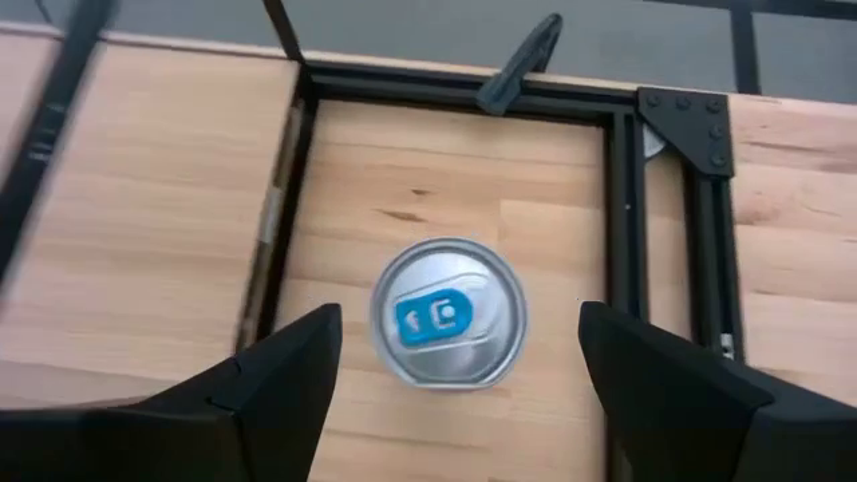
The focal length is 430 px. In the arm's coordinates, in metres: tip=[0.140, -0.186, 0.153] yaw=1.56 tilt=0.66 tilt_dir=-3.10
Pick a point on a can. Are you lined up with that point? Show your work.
Can: pixel (447, 308)
Going straight down, the gripper lands at: (461, 330)
Error right in the image ~ -0.004 m
Error up in the image ~ 0.007 m
Image right, in the arm's axes = (cos(yaw), sin(yaw)) = (cos(1.56), sin(1.56)) = (0.011, 1.000)
Image up, in the arm's axes = (-sin(yaw), cos(yaw)) = (-1.000, 0.011)
Move = error right * image right + error up * image up = -0.004 * (0.011, 1.000) + 0.007 * (-1.000, 0.011) = (-0.007, -0.004) m
Goal = tip + move = (0.140, -0.186) + (-0.007, -0.004) = (0.133, -0.190) m
Length of the move = sqrt((-0.007)**2 + (-0.004)**2) = 0.008 m
Lined up (within 0.02 m)? 0.008 < 0.02, so yes
